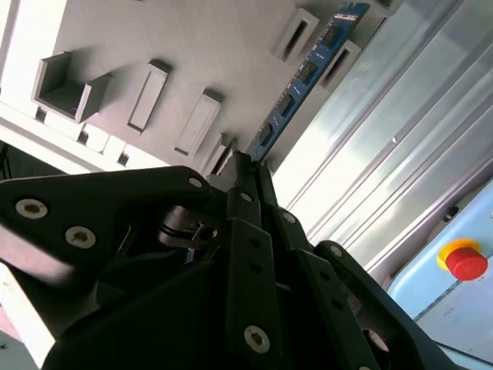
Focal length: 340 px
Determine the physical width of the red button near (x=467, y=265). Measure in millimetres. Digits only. 30
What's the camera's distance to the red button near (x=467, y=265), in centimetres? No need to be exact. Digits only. 28
